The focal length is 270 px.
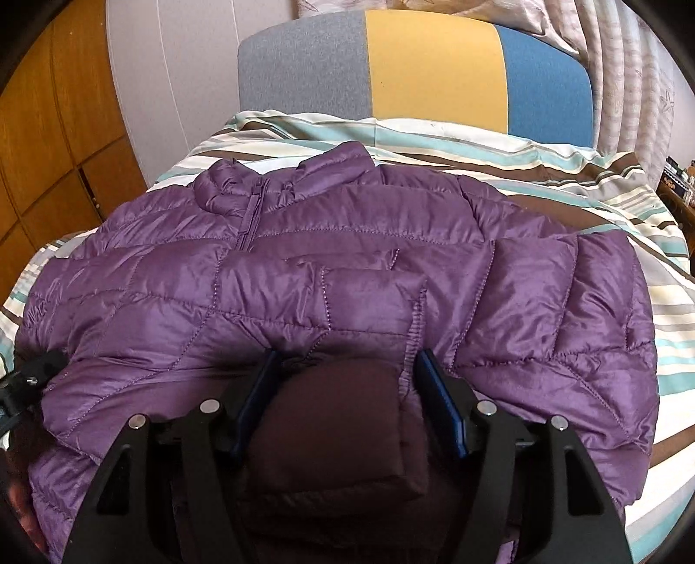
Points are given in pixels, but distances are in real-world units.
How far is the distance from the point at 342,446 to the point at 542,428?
62mm

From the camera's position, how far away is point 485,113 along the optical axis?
527 mm

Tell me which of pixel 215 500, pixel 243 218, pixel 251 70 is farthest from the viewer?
pixel 251 70

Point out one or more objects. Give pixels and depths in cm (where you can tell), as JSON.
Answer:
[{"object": "bed", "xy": [564, 181], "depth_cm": 46.2}, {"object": "cuff", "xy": [415, 321], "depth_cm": 10.5}, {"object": "headboard", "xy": [434, 64]}, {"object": "collar", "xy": [334, 164], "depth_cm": 21.0}, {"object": "zip", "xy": [249, 216], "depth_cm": 19.3}]

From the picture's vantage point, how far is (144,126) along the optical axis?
2.910 feet

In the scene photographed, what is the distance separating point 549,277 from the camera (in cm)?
10.9

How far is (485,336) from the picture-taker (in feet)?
0.349

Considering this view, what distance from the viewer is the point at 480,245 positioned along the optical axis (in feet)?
0.431

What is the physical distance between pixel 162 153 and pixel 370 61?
1.162 metres

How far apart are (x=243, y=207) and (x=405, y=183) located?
129mm

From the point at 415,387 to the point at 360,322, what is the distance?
0.112 ft

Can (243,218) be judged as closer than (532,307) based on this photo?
No

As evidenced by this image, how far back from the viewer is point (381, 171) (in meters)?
0.207

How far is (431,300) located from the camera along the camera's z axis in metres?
0.117

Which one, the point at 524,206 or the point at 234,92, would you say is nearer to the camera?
the point at 524,206

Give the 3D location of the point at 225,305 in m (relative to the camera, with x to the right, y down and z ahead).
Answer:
(-0.056, 0.007, 0.115)

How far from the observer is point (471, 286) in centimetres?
11.8

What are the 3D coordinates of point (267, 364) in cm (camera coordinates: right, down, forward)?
(-3.1, 2.9, 9.9)
